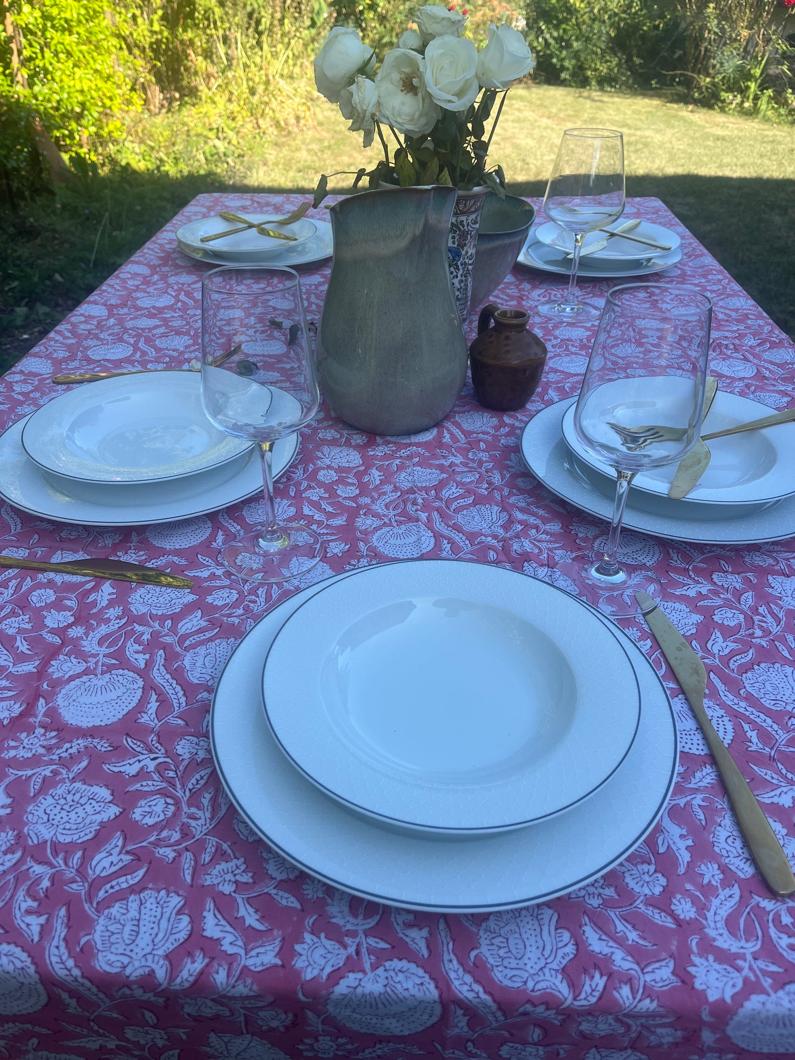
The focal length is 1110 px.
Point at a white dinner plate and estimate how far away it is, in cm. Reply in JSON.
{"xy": [423, 856], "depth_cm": 61.9}
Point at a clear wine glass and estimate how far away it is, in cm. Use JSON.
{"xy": [635, 404], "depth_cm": 79.6}
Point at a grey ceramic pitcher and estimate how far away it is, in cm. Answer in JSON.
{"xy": [391, 313], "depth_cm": 94.6}
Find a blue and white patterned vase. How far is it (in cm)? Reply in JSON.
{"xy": [464, 245], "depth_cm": 108.7}
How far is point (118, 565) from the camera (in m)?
0.84
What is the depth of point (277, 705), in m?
0.67
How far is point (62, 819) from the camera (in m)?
0.66
